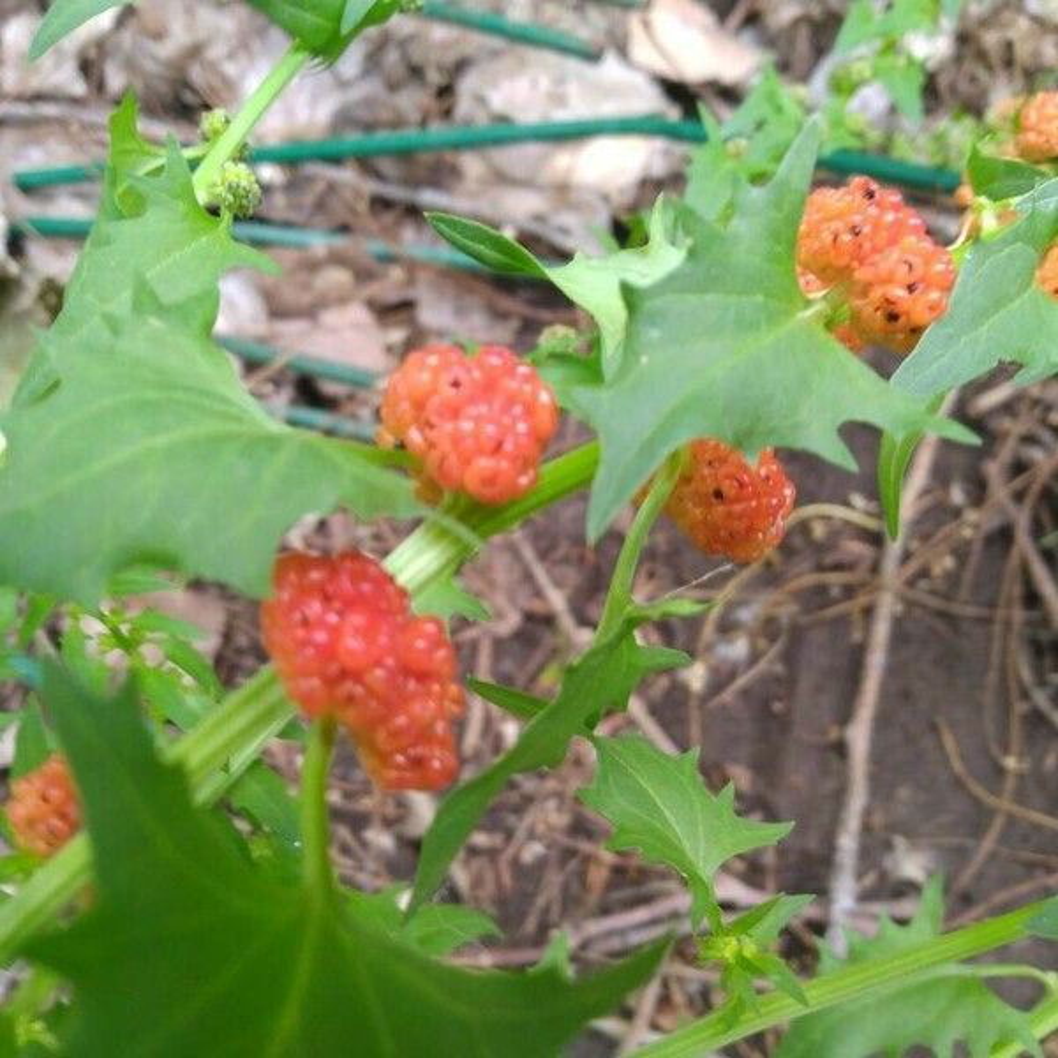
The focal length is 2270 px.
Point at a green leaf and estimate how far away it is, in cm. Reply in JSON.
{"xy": [258, 938], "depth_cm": 13.4}
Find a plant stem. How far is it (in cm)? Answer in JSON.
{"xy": [849, 986], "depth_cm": 18.7}
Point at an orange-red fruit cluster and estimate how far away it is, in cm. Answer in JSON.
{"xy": [367, 665], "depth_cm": 13.6}
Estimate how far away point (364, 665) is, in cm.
13.6
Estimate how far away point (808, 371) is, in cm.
14.9
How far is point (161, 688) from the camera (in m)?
0.183
